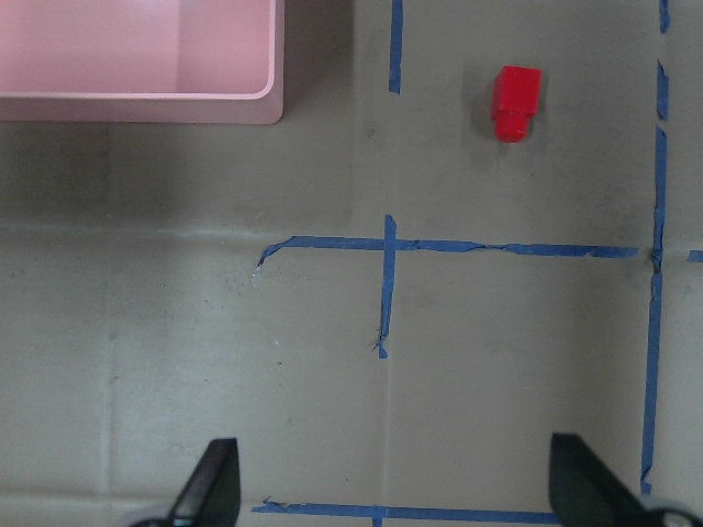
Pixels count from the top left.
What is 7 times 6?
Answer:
7 times 6 is 42.
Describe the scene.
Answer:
A robot gripper's two dark fingers hang over a brownish-grey surface marked with strips of blue tape. A small red object lies near the top right, and part of a pink container is visible in the top left corner.
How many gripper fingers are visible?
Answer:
Two gripper fingers are visible.
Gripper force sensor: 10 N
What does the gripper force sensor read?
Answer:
10 N
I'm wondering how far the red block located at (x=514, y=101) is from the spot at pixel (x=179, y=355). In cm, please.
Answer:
36.3
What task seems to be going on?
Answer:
Probably picking and placing a small object
